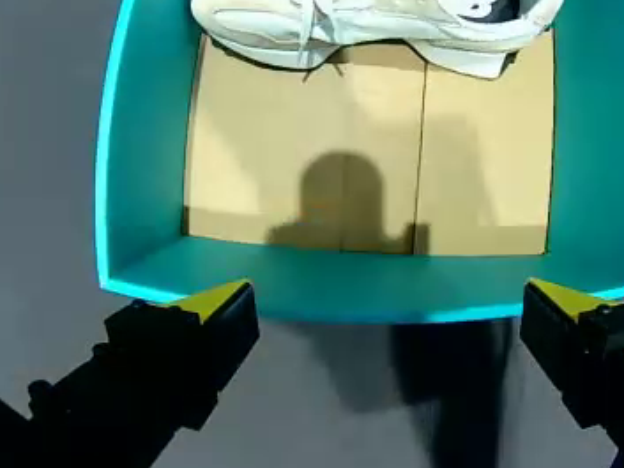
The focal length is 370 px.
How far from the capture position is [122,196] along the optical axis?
0.213 meters

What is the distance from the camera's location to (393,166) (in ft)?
1.035

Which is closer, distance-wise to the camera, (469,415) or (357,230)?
(357,230)

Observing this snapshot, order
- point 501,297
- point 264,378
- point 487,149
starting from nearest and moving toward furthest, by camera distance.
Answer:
point 501,297 < point 487,149 < point 264,378

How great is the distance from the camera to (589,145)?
10.06 inches

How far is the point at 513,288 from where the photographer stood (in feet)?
0.755

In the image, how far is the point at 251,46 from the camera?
262 millimetres

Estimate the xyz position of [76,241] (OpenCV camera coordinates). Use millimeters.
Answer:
(-252, 22, 344)

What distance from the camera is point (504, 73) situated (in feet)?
0.973

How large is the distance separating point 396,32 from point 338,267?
175 mm

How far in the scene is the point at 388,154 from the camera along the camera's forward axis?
12.35 inches

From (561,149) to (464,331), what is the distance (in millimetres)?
209

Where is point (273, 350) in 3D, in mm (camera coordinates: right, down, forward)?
(-41, 116, 359)

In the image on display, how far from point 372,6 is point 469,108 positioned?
153 millimetres

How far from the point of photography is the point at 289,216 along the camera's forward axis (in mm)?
325

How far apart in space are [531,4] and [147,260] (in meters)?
0.344

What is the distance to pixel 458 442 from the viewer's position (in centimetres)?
38.2

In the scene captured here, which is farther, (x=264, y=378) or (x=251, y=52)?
(x=264, y=378)

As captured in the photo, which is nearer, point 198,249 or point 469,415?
point 198,249

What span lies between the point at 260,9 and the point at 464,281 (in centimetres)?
24.2

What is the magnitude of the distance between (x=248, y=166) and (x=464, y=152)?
193 mm

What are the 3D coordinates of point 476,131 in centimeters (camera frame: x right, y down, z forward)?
(14.9, -9.1, 30.8)

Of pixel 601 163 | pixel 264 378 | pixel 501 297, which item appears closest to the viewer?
pixel 501 297
